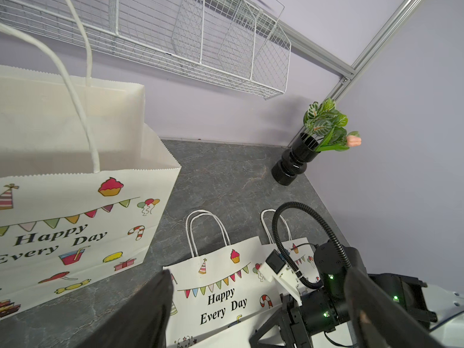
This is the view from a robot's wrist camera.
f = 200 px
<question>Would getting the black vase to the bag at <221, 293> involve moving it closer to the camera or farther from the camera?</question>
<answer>closer</answer>
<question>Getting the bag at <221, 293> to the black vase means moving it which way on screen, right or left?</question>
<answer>right</answer>
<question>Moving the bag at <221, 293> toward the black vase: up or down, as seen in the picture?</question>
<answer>up</answer>
